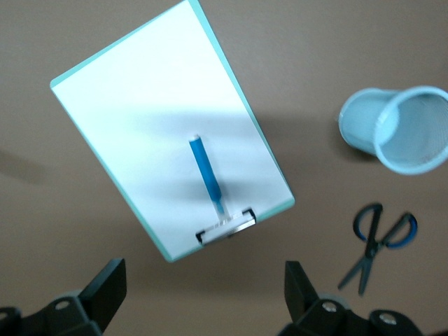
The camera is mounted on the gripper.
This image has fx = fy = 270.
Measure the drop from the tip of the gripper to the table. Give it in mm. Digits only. 234
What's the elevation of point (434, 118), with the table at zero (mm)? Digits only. 72
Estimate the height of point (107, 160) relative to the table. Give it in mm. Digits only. 0
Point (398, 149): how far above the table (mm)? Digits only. 41
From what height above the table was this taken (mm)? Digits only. 376
